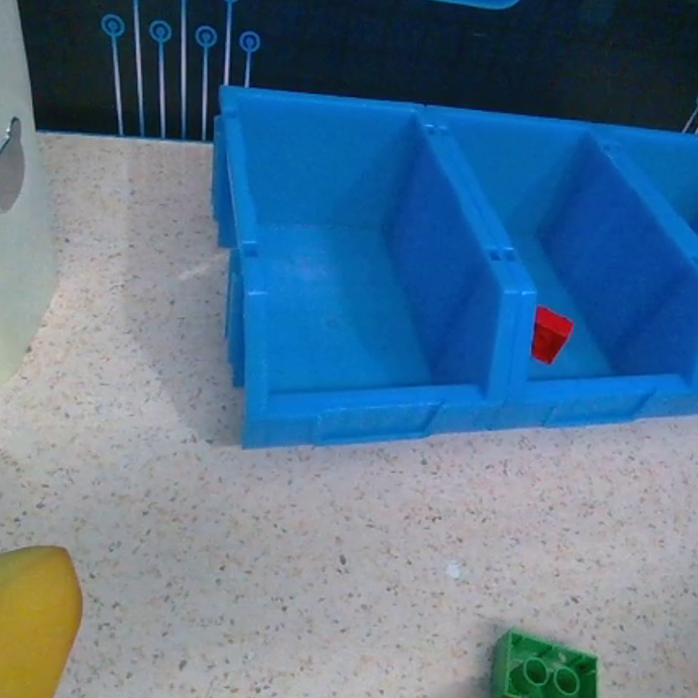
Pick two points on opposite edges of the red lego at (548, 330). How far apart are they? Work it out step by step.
Actual span ≈ 3.7 cm
Edge pixels: (536, 359), (556, 315)
Span in the image = √((556 - 536)² + (359 - 315)²) = 48 px
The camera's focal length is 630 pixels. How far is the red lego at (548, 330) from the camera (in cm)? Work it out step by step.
Depth = focal length · actual span / span in the image = 630 · 3.7 / 48 = 48.6 cm
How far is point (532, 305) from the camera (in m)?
0.359
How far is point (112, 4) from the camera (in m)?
0.501
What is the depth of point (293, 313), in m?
0.455
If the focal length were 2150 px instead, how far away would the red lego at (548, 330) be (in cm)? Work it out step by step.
Depth = focal length · actual span / span in the image = 2150 · 3.7 / 48 = 165.7 cm
